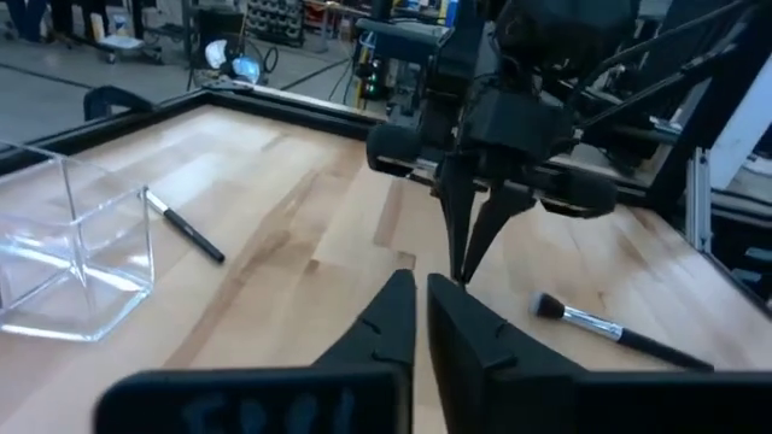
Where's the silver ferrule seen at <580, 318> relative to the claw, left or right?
right

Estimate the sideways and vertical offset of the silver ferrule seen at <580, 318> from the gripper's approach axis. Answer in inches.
right by 5.7, down by 5.0

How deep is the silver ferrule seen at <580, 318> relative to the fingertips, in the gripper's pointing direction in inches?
6.9

